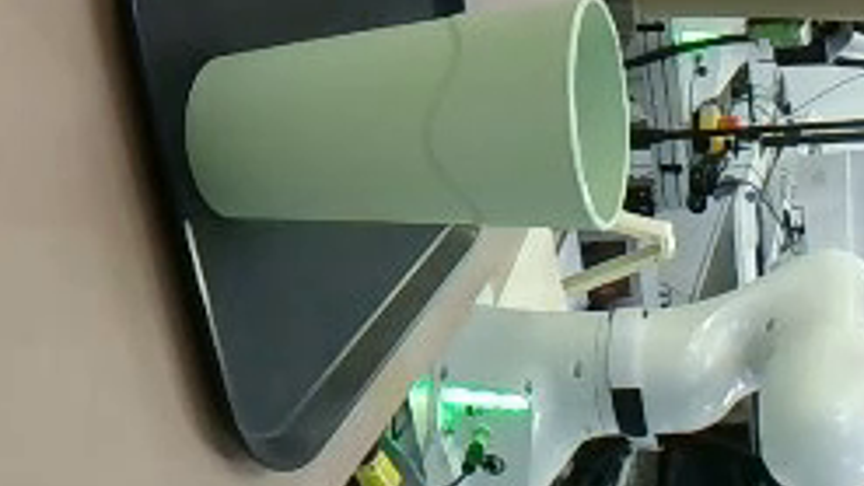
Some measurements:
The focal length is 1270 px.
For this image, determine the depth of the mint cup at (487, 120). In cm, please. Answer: 41.7
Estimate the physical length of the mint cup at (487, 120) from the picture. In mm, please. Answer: 168
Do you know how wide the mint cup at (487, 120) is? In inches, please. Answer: 2.7
